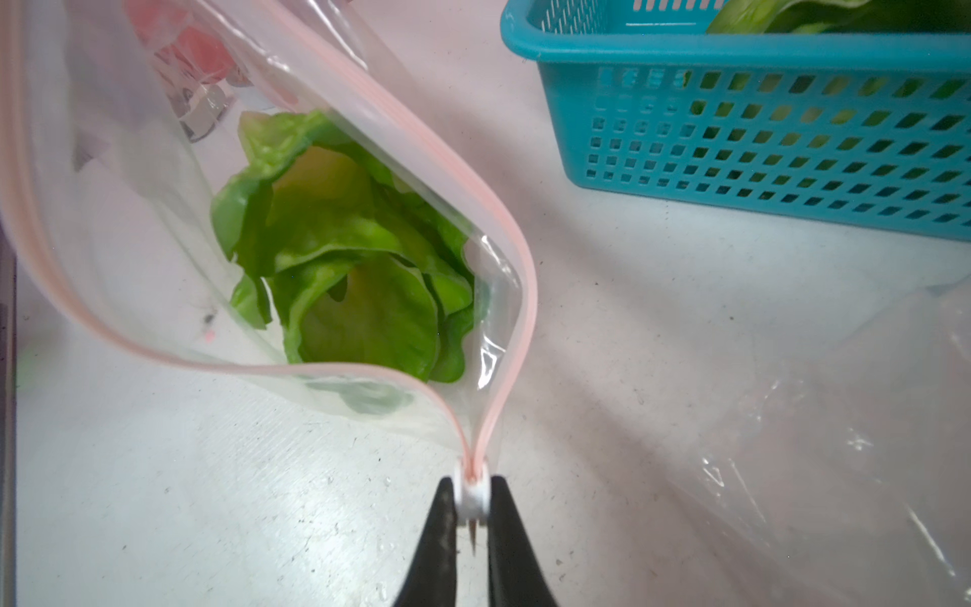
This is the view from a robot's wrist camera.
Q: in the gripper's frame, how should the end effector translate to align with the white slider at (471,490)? left by 0.0 centimeters, up by 0.9 centimeters
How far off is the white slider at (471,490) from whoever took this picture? roughly 8.7 centimeters
